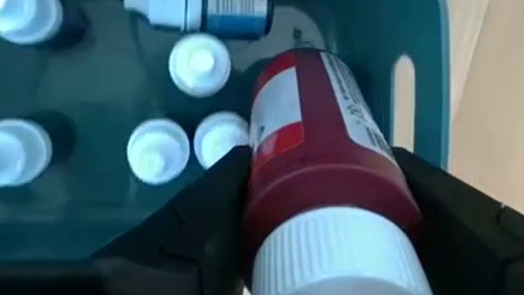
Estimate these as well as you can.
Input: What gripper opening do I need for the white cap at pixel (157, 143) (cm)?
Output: Roughly 1.7 cm.
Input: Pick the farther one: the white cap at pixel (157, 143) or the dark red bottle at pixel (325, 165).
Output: The white cap.
